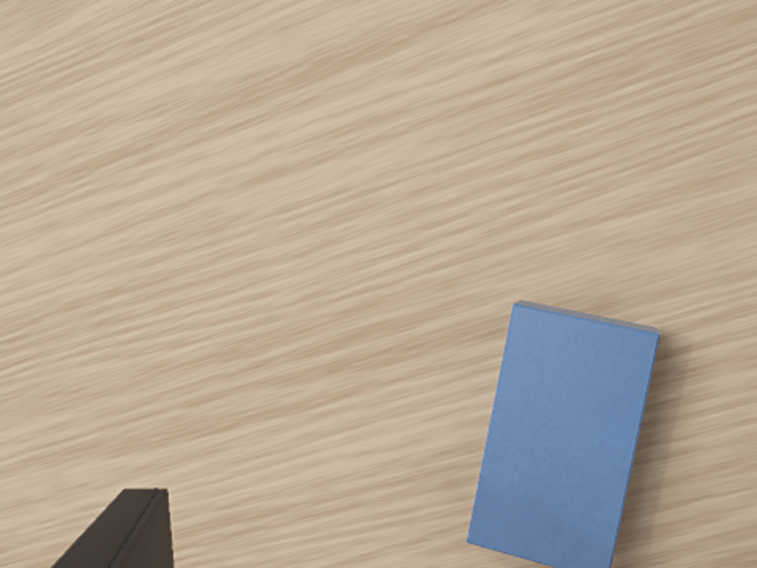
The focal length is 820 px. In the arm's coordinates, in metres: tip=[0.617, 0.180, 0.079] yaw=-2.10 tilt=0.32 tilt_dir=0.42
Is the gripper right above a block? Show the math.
Block: at (562, 436)
Where the gripper would land: (526, 460)
Offset right in the image ≈ 0.006 m
Offset up in the image ≈ 0.005 m
Image right, in the arm's axes = (cos(yaw), sin(yaw)) = (cos(-2.10), sin(-2.10)) = (-0.505, -0.863)
Image up, in the arm's axes = (-sin(yaw), cos(yaw)) = (0.863, -0.505)
Move = offset right × image right + offset up × image up = 0.006 × (-0.505, -0.863) + 0.005 × (0.863, -0.505) = (0.001, -0.008) m
New position = tip + move = (0.617, 0.180) + (0.001, -0.008) = (0.618, 0.172) m
Distance to move = √(0.001² + (-0.008)²) = 0.008 m
Lined up (within 0.02 m)? 0.008 < 0.02, so yes
